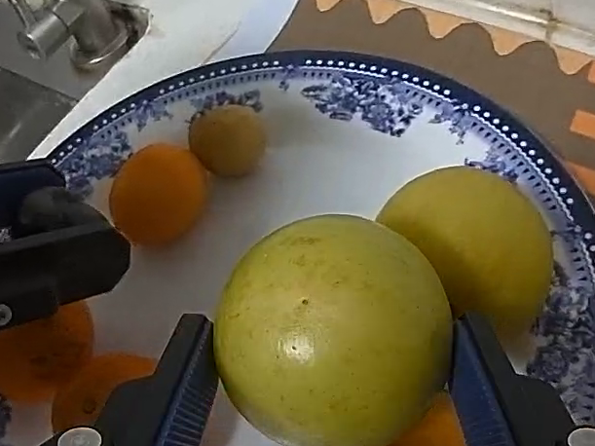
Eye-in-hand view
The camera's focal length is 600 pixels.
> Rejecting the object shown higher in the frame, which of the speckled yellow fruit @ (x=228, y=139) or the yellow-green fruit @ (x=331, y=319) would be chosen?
The yellow-green fruit.
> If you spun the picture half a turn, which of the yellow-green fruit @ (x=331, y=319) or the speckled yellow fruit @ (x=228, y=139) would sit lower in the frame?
The speckled yellow fruit.
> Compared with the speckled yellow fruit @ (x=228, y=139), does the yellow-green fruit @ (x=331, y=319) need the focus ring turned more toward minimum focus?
Yes.
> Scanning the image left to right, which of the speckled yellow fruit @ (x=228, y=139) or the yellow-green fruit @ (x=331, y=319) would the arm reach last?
The yellow-green fruit.
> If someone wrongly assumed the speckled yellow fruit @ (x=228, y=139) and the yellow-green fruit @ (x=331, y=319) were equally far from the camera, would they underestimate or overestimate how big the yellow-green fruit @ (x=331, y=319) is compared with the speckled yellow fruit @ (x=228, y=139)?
Overestimate.
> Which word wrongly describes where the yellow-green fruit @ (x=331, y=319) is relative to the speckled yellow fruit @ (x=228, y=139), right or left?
Left.
